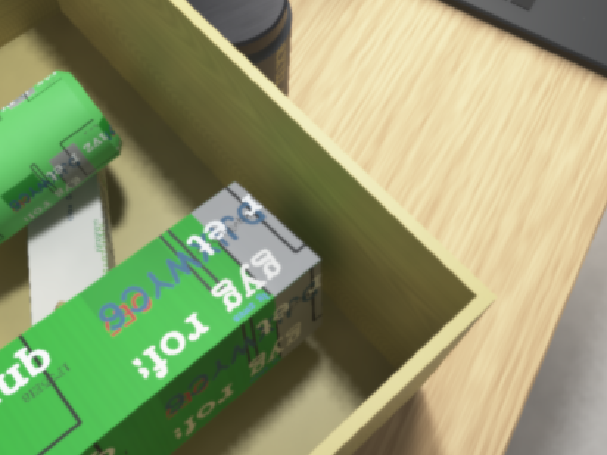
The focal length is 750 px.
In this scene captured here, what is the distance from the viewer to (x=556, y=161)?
547 mm

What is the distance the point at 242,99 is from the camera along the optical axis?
38.9cm

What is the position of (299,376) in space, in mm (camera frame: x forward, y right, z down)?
(474, -3, 91)

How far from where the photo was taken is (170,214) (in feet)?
1.682

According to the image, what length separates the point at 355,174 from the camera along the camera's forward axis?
1.125 feet

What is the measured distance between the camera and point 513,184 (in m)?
0.538

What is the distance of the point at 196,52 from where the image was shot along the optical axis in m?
0.398

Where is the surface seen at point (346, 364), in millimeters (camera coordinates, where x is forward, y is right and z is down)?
(478, 26, 84)

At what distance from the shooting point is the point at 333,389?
47.2 cm

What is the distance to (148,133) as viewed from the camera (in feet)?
1.763

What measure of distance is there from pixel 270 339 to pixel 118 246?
0.148 m

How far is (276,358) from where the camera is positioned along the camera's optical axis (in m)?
0.433

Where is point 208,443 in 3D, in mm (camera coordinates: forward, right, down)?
(455, -57, 127)
